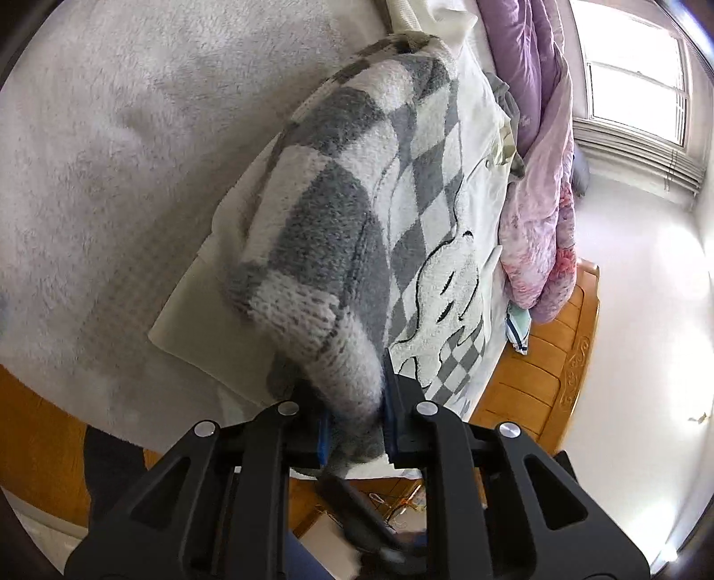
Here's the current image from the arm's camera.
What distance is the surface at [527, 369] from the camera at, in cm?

147.7 cm

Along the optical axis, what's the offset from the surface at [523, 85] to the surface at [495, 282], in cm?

45.3 cm

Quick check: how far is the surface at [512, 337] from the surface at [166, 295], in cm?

161.2 cm

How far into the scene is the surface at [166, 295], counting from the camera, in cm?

15.5 cm

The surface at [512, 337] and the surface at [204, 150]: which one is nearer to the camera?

the surface at [204, 150]

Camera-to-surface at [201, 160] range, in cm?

14.5 cm

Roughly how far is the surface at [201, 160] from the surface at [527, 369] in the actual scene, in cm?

187.7 cm

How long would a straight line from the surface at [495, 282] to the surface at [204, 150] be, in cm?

96.6 cm

